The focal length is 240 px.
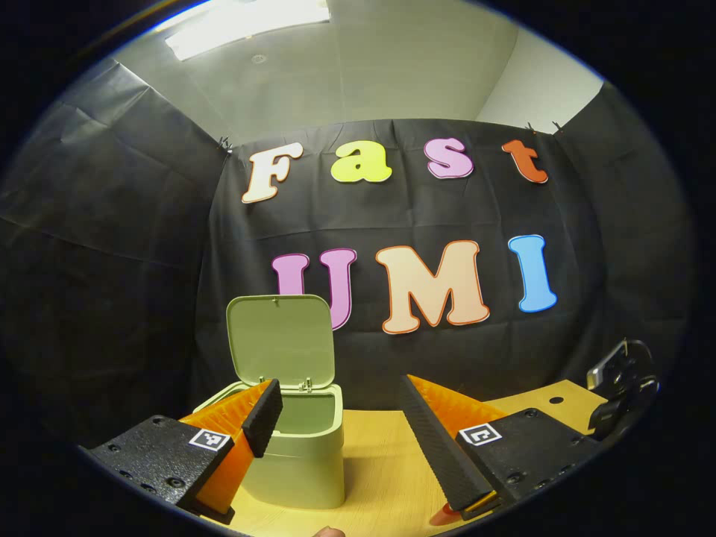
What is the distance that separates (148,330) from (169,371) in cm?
19.5

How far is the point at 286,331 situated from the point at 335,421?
200mm

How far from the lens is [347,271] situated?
76.1cm

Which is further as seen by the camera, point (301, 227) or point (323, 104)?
point (323, 104)

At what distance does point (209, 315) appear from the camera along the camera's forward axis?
0.791 meters

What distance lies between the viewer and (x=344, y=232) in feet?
2.591

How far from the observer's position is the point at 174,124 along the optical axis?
21.52 inches

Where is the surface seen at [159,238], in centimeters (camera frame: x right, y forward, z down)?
(-65.0, 58.3, -11.9)

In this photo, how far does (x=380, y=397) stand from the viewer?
2.236 feet

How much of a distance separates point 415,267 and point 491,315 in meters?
0.309

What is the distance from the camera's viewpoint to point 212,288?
0.813 m

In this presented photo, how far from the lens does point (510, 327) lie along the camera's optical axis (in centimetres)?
64.2

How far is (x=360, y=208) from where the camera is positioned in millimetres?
802

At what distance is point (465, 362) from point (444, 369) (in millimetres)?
72

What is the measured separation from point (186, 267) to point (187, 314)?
20.4cm

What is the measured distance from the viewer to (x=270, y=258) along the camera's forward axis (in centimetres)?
82.0

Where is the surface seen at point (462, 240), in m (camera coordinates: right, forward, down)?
(0.343, 0.728, -0.104)

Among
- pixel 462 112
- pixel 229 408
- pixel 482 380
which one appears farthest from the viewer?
pixel 462 112

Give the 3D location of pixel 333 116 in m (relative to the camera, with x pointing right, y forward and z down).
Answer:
(-0.203, 1.848, -1.657)

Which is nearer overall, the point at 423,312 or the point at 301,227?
the point at 423,312

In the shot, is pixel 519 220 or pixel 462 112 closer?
pixel 519 220

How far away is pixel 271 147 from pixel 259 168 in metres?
0.149

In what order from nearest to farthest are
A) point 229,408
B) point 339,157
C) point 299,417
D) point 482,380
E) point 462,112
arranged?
point 229,408
point 299,417
point 482,380
point 339,157
point 462,112
